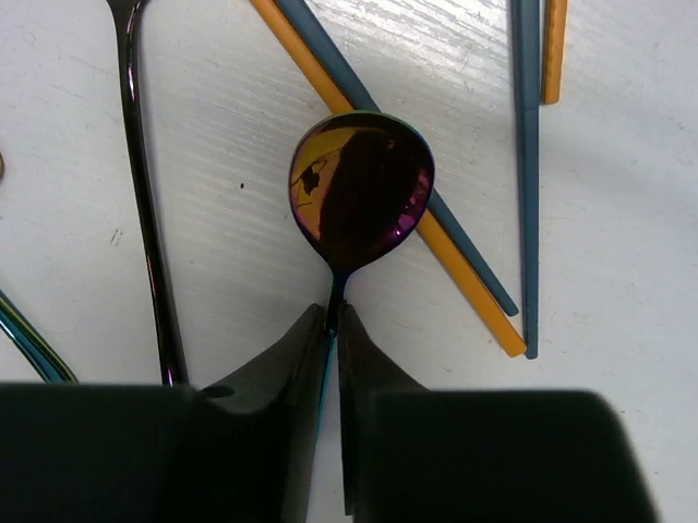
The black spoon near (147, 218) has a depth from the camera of 0.135 m.
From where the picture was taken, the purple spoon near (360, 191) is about 0.113 m away.
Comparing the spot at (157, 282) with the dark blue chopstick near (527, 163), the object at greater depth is the spot at (157, 282).
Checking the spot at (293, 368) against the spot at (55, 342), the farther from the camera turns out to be the spot at (55, 342).
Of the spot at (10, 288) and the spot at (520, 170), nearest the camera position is the spot at (520, 170).
